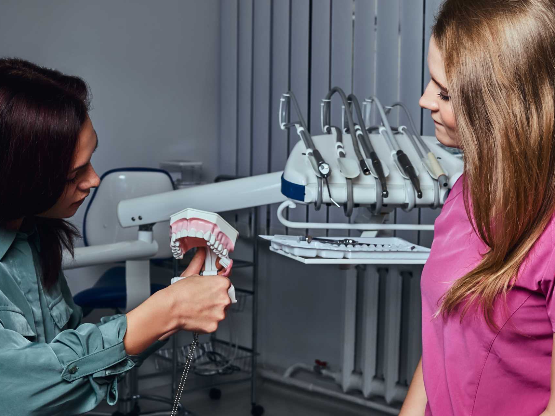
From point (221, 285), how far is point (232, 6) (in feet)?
9.53

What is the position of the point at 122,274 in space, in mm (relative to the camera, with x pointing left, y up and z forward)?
(757, -325, 2907)

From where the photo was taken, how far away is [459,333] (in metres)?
0.90

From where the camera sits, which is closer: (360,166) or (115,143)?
(360,166)

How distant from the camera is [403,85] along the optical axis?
9.05ft

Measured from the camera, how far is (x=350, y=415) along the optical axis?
9.77 feet

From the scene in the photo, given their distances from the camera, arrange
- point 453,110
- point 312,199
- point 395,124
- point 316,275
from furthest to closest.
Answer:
point 316,275
point 395,124
point 312,199
point 453,110

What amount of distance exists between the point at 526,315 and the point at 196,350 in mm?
2687

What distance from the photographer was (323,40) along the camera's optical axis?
10.1 feet

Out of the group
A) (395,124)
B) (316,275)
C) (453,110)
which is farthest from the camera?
(316,275)

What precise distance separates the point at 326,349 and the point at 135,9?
7.02ft

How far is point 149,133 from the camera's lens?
3.35 m

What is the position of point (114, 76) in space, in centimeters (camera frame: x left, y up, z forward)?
(87, 71, 319)

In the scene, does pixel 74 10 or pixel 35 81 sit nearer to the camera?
pixel 35 81

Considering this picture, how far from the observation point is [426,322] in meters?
1.00

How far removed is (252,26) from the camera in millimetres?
3458

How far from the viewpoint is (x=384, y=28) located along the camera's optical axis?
2.79 meters

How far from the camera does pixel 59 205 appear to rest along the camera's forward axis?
3.42ft

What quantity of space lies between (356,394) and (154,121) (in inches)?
72.7

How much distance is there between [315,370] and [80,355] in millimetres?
2508

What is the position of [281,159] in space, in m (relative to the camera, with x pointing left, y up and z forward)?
(-0.02, 0.27, 3.34)

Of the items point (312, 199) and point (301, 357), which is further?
point (301, 357)

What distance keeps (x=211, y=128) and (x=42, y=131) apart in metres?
2.81
